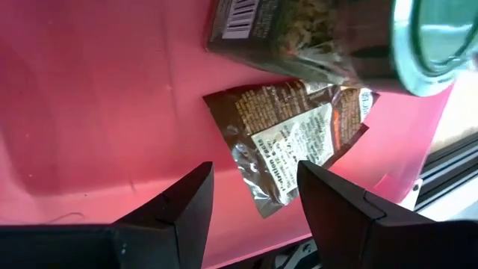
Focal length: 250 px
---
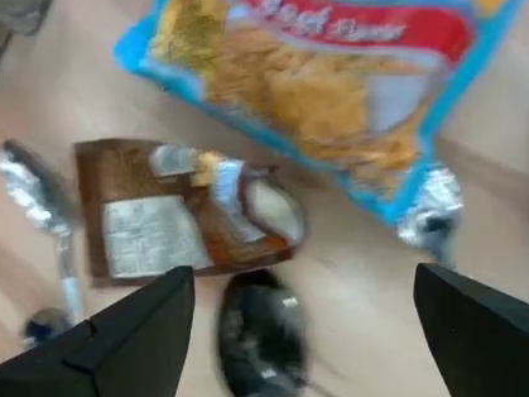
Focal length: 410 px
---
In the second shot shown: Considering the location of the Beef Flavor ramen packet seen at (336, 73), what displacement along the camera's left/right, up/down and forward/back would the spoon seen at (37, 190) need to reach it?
Right 14.4 cm, up 3.7 cm, back 6.3 cm
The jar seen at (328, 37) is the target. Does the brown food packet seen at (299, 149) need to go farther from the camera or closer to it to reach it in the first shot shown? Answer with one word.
Closer
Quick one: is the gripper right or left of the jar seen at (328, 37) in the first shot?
Left
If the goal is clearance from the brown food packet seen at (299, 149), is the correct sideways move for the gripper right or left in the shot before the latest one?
Left
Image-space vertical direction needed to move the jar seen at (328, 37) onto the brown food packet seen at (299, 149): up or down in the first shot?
Down
